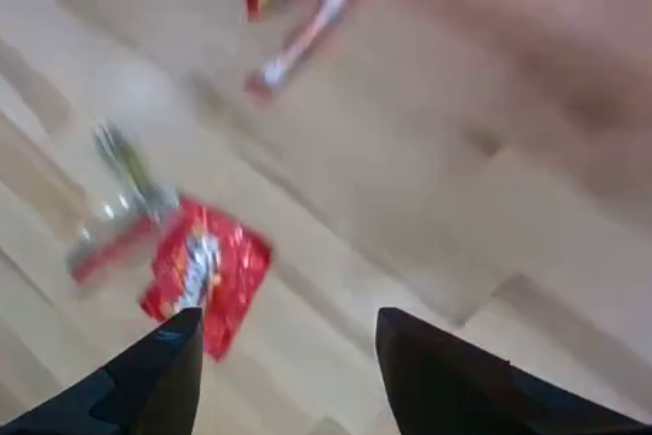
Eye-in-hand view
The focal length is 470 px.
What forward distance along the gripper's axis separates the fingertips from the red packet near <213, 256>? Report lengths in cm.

17.5

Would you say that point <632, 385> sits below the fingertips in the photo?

yes

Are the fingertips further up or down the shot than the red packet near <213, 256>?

down

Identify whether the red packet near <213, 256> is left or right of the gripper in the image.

left

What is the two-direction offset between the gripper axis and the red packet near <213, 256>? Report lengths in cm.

left 3.9, down 4.7

